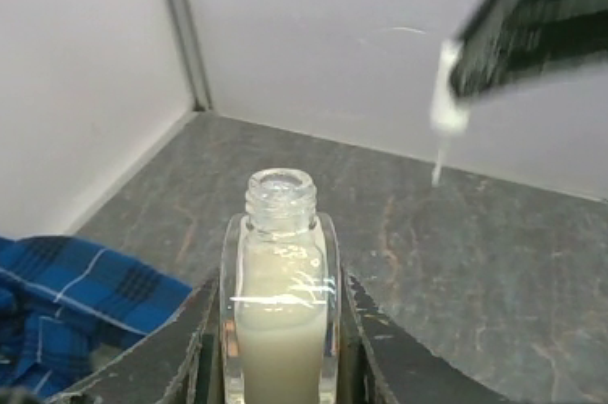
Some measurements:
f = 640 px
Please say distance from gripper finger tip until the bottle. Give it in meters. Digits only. 0.042
